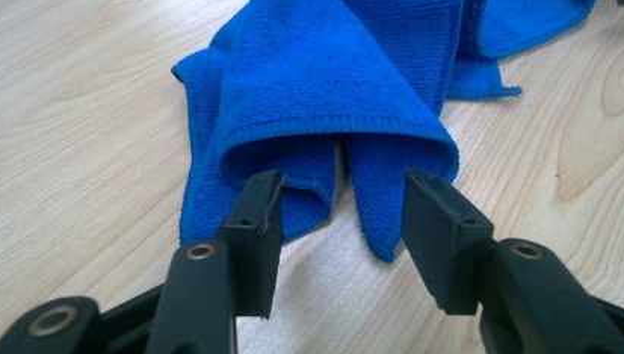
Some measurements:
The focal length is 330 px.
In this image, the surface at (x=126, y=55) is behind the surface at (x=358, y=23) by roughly 0.047 meters.
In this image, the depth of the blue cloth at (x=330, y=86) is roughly 0.128 meters.
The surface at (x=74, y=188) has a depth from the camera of 0.158 meters.
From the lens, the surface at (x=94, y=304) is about 0.056 meters away.
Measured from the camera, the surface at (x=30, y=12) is 0.238 meters away.
